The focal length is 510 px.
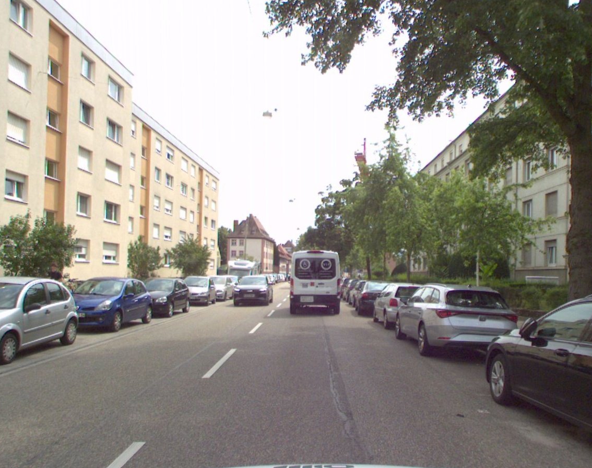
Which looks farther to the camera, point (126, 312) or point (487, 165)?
point (487, 165)

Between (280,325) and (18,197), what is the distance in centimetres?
1744

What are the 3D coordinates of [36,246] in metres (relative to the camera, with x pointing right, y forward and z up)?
(-11.43, 22.62, -0.62)

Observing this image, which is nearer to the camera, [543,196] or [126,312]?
[126,312]

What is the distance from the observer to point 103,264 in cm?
3384

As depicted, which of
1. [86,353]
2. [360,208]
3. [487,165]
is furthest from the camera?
[360,208]

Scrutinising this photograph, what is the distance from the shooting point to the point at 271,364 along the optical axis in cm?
847

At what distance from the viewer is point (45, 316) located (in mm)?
10255

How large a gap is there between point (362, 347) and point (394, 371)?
2.58 meters

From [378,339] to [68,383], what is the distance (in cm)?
734

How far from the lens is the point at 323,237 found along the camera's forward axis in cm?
6270

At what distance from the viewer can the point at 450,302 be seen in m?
9.36

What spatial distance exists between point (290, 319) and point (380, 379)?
1081 cm

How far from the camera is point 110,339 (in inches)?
501

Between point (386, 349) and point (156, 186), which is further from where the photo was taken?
point (156, 186)

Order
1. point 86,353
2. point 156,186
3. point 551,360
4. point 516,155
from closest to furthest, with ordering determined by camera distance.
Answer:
1. point 551,360
2. point 86,353
3. point 516,155
4. point 156,186

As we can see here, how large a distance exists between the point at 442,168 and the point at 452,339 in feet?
181

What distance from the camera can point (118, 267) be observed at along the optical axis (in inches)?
1422

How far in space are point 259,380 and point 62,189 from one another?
25896mm

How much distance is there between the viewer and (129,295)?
48.2 ft

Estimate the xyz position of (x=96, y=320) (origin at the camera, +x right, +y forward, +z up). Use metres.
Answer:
(-5.32, 13.52, -2.31)

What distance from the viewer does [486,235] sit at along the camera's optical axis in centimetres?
2331

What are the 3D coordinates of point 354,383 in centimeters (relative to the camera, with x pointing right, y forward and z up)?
(82, 692, -206)
